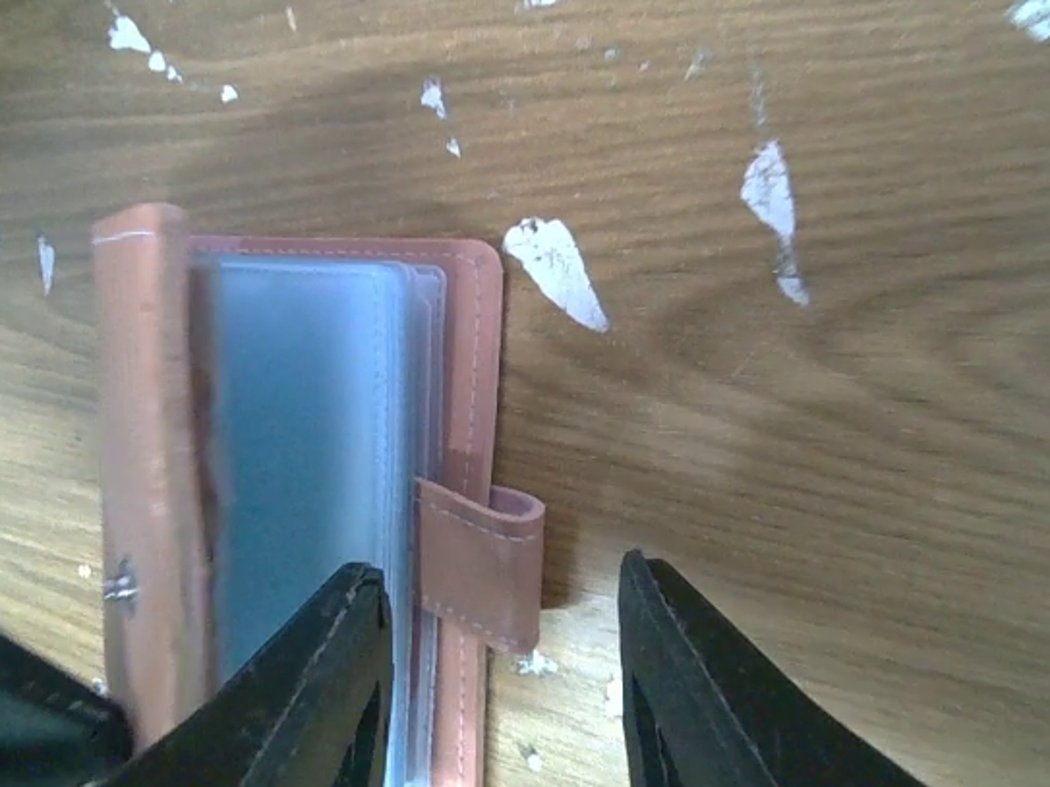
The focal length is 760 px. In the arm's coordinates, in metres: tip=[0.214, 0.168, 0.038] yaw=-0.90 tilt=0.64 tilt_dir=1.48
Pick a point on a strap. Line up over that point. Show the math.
Strap: at (480, 552)
Where the gripper would land: (592, 543)
Offset right in the picture ~ -0.013 m
Offset up in the picture ~ 0.000 m
Picture right, in the arm's axes = (cos(yaw), sin(yaw)) = (cos(-0.90), sin(-0.90)) = (0.622, -0.783)
Picture up, in the arm's axes = (-sin(yaw), cos(yaw)) = (0.783, 0.622)
Move = offset right * picture right + offset up * picture up = -0.013 * (0.622, -0.783) + 0.000 * (0.783, 0.622) = (-0.008, 0.010) m
Target = tip + move = (0.214, 0.168) + (-0.008, 0.010) = (0.206, 0.178) m
Distance to move = sqrt((-0.008)**2 + 0.010**2) = 0.013 m
Lined up to begin with (within 0.02 m)? 0.013 < 0.02, so yes
